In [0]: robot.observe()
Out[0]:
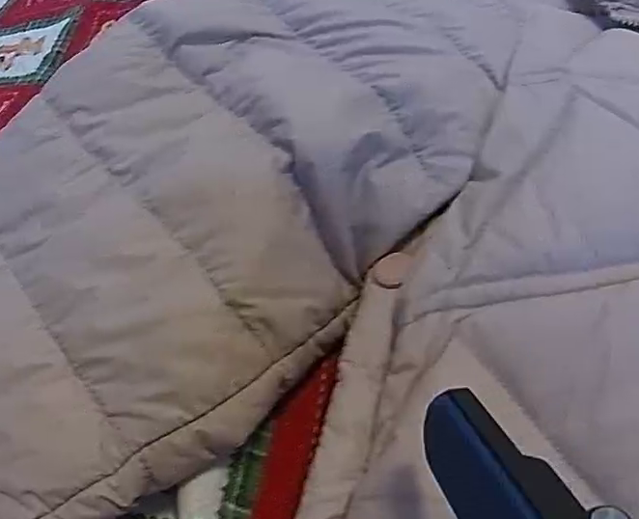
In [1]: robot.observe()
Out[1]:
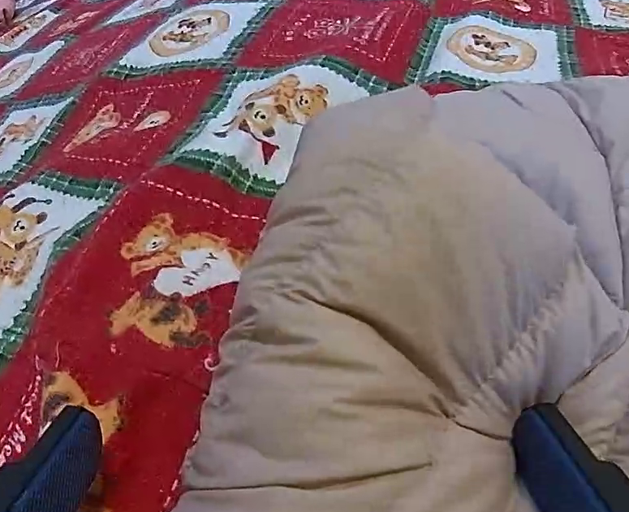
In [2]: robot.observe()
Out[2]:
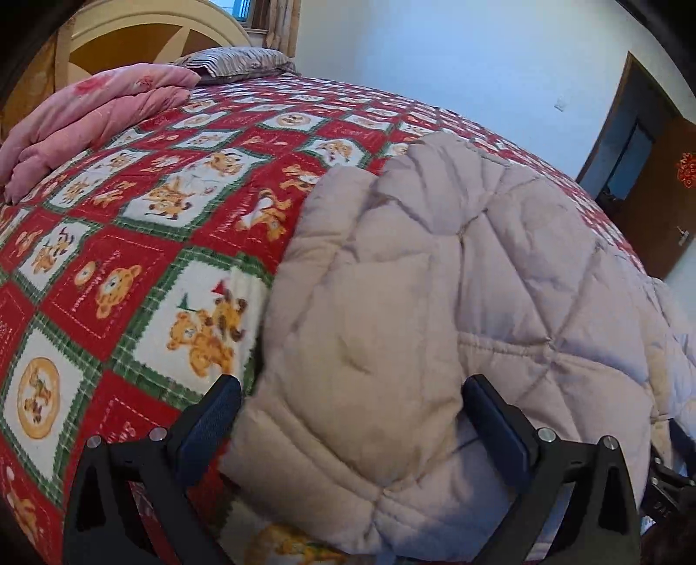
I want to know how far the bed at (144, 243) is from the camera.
14.5cm.
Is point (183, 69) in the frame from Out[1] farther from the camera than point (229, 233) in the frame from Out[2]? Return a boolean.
True
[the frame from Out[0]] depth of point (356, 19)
22.6cm.
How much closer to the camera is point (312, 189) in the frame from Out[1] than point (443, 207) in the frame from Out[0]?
8.7cm.
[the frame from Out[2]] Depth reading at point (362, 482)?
7.2cm.
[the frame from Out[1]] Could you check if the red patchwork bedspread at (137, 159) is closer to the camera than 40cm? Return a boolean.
True
